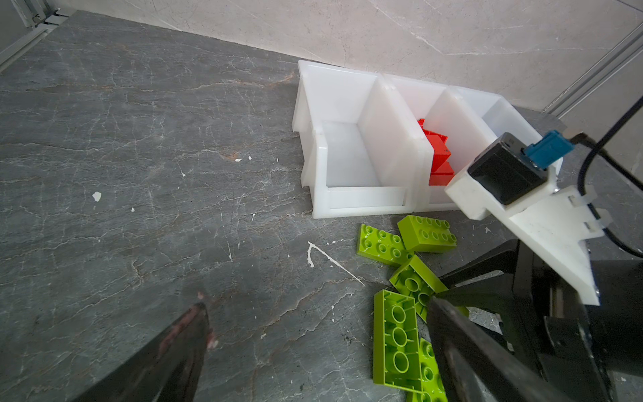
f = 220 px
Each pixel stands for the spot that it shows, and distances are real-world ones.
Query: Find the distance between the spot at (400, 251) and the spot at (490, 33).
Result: The distance from the spot at (400, 251) to the spot at (490, 33) is 54.4 centimetres.
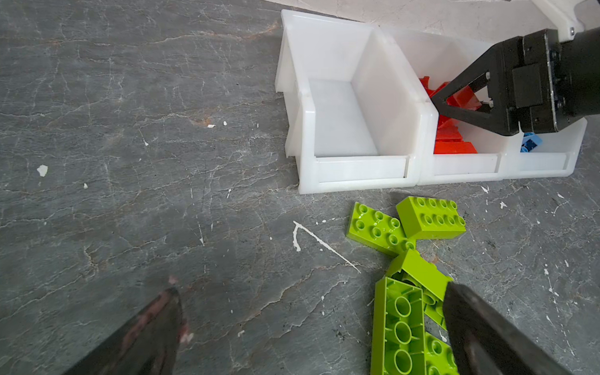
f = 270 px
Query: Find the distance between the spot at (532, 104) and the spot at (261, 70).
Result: The distance from the spot at (532, 104) to the spot at (261, 70) is 27.9 centimetres.
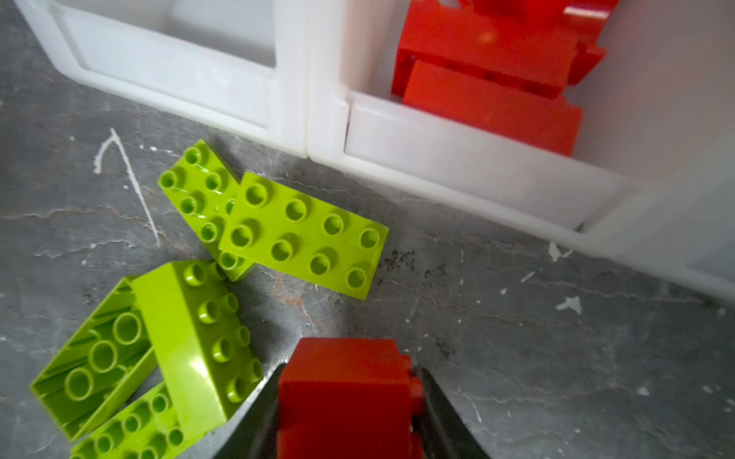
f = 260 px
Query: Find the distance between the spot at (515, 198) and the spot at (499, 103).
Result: The distance from the spot at (515, 198) to the spot at (499, 103) is 3.3 centimetres.
